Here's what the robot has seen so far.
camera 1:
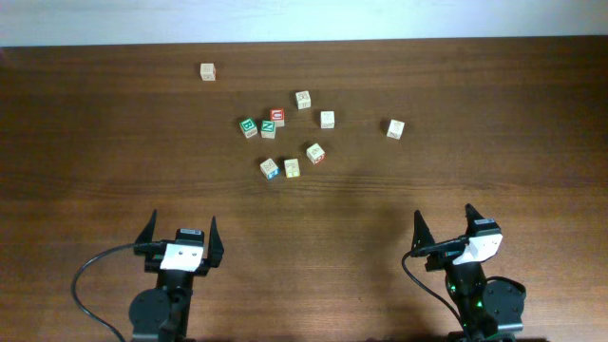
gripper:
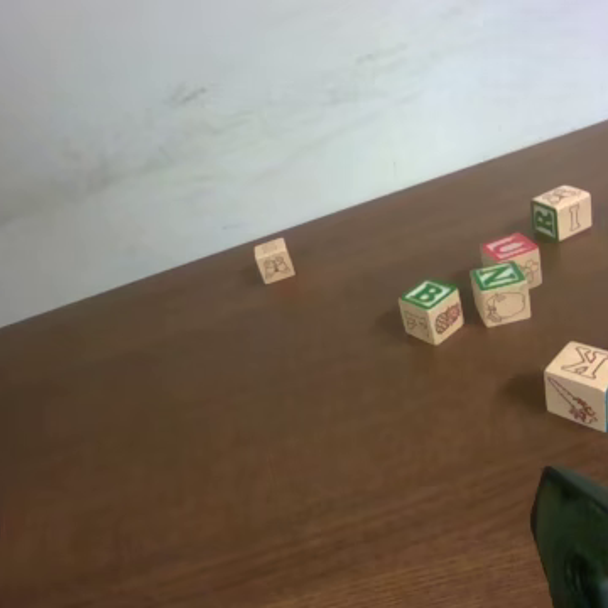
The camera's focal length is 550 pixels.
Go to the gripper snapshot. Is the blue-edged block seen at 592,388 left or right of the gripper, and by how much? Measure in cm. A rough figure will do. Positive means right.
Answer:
16
